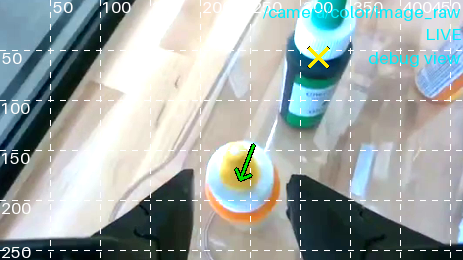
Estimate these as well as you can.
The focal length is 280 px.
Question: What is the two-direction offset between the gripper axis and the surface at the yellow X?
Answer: right by 4.0 centimetres; up by 4.3 centimetres

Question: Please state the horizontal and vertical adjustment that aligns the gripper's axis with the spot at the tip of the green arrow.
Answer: left by 0.2 centimetres; up by 0.5 centimetres

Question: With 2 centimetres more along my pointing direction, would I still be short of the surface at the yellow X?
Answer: yes

